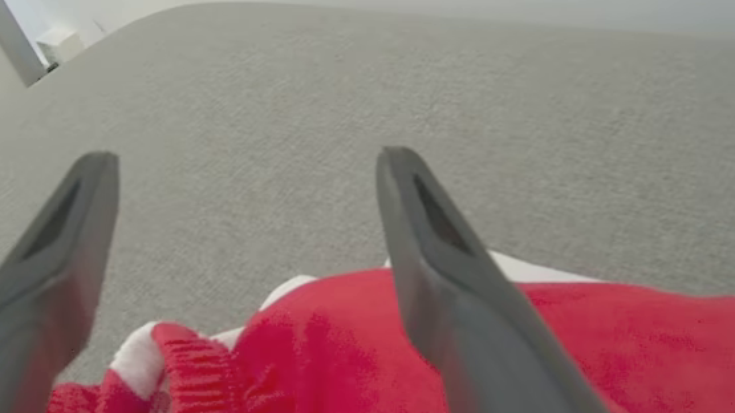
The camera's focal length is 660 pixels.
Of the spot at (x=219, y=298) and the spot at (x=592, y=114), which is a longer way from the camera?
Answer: The spot at (x=592, y=114).
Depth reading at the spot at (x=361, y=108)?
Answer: 28.7 cm.
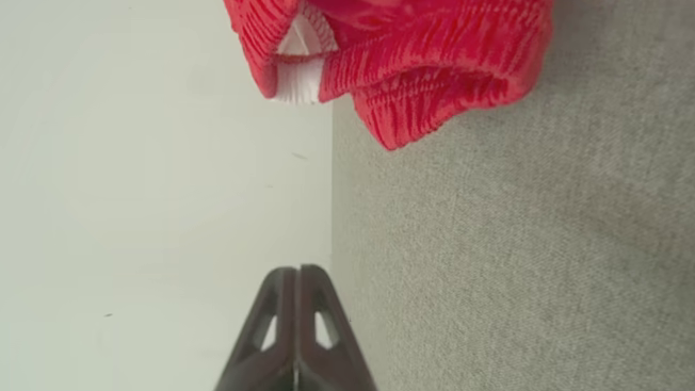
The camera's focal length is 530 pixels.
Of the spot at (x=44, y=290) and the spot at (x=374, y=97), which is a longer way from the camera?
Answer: The spot at (x=44, y=290).
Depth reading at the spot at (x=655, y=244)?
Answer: 12.4 cm.
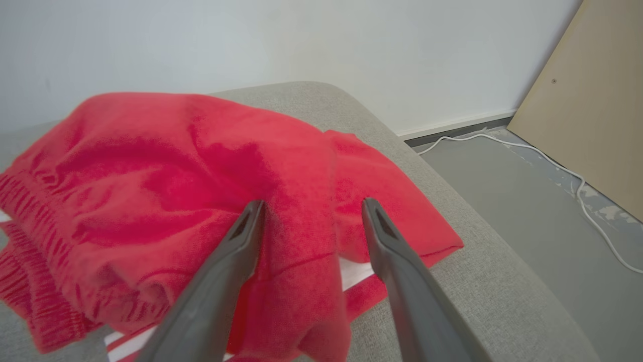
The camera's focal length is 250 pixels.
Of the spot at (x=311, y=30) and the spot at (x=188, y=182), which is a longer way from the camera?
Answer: The spot at (x=311, y=30).
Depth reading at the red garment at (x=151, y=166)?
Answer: 12.3 cm.
